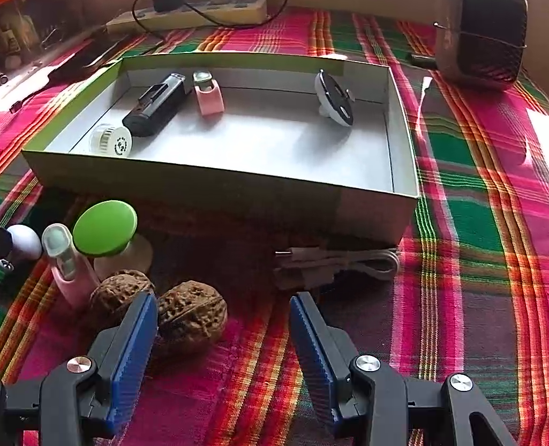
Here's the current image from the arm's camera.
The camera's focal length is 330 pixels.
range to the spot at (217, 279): 15.6 cm
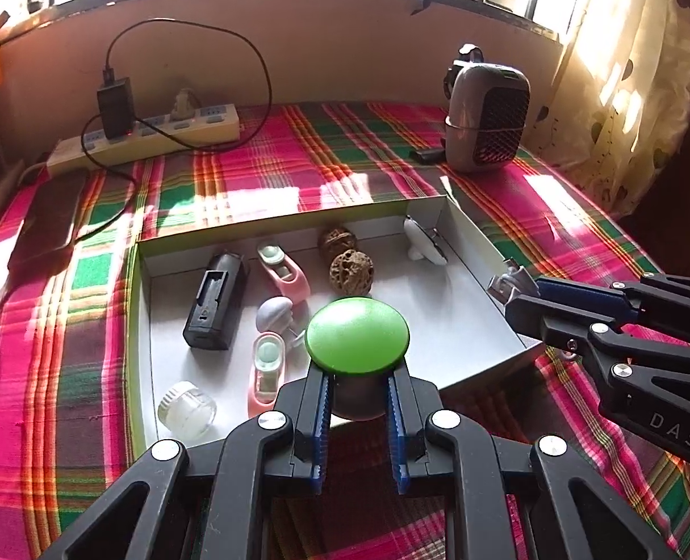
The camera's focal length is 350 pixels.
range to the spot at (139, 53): 34.9 cm
